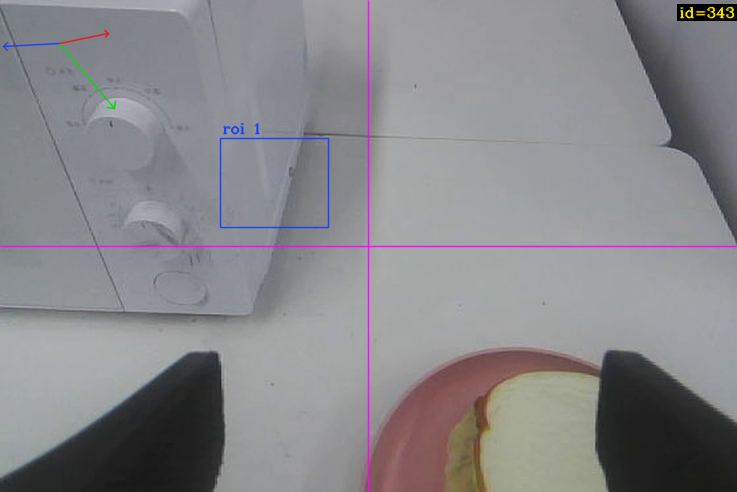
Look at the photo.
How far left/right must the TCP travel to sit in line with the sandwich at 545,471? Right by 78 mm
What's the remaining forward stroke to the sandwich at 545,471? 195 mm
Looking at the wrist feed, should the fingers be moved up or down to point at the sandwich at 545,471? Down
